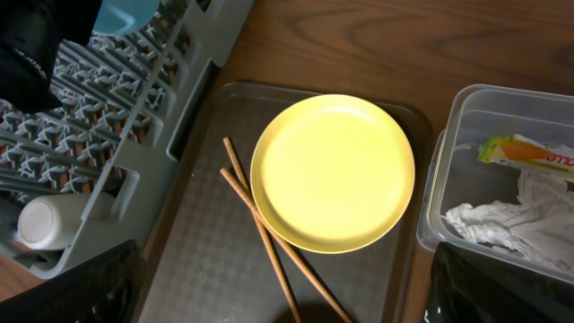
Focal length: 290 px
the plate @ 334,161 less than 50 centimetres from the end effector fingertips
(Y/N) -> Y.
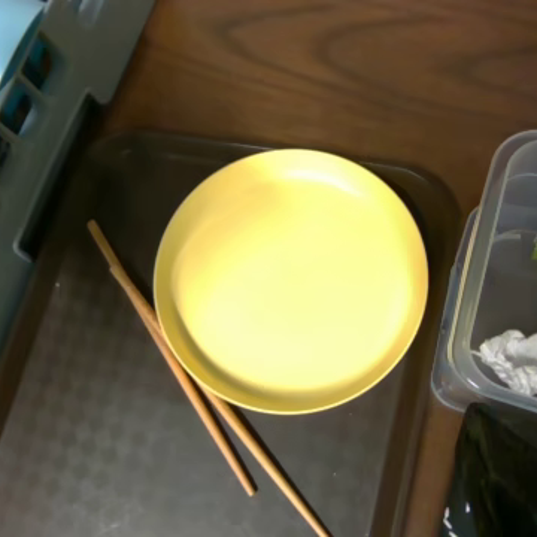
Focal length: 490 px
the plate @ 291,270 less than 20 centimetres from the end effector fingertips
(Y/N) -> N.
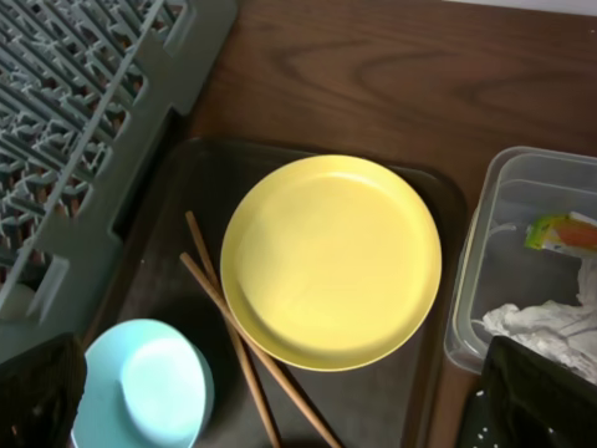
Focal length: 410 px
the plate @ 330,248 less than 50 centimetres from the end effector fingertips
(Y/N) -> Y.
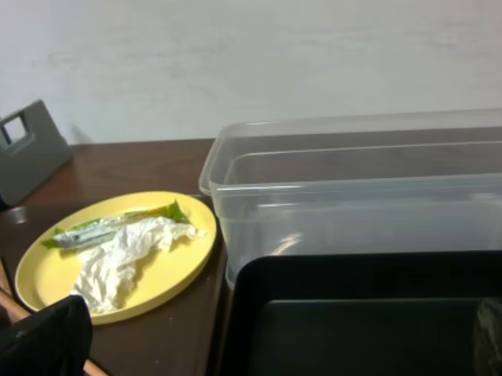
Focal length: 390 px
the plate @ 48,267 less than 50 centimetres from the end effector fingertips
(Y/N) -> Y.
